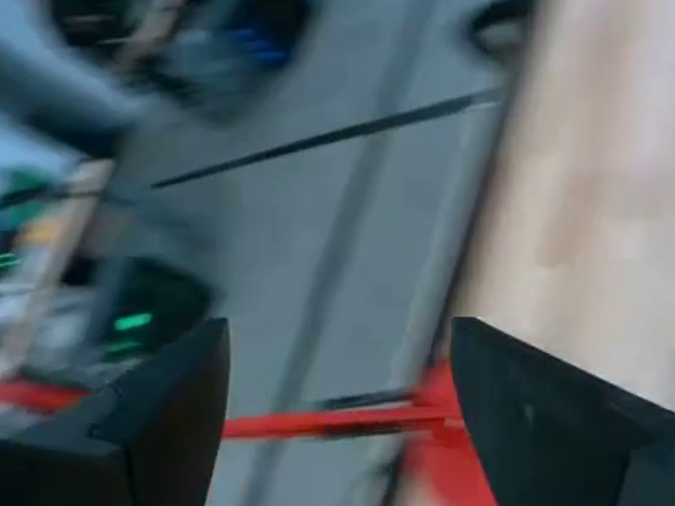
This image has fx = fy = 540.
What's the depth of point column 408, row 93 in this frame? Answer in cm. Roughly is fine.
Roughly 238 cm from the viewpoint.
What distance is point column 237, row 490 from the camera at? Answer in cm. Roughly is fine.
216 cm or so.
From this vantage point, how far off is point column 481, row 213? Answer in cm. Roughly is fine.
Estimated at 57 cm.
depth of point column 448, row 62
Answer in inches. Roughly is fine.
I'd say 89 in.
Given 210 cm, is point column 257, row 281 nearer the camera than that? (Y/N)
N
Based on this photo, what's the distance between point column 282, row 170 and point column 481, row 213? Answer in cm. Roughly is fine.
I'd say 252 cm.
